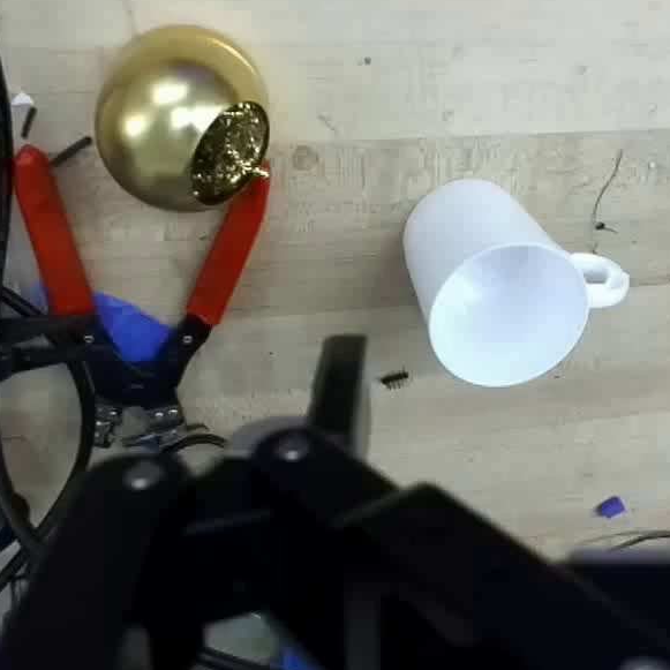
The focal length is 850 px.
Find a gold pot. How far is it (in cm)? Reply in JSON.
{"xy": [182, 129], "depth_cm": 31.4}
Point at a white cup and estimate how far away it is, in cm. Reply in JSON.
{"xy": [510, 291], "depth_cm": 36.4}
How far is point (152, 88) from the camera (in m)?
0.31
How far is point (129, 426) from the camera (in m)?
0.45
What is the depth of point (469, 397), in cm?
49.1
